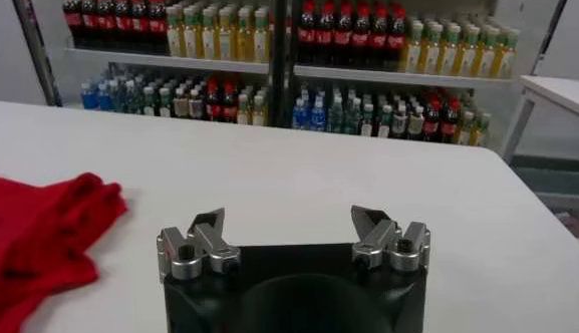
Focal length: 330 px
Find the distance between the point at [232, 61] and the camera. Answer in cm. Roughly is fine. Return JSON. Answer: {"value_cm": 140}
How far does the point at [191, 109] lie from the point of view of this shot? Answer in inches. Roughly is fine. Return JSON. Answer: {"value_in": 59}
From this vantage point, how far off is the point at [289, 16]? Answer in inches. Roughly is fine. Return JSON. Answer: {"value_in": 49}
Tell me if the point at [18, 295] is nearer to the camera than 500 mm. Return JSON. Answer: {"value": true}
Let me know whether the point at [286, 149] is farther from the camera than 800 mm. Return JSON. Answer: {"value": false}
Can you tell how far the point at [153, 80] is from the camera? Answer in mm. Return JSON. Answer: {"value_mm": 1610}
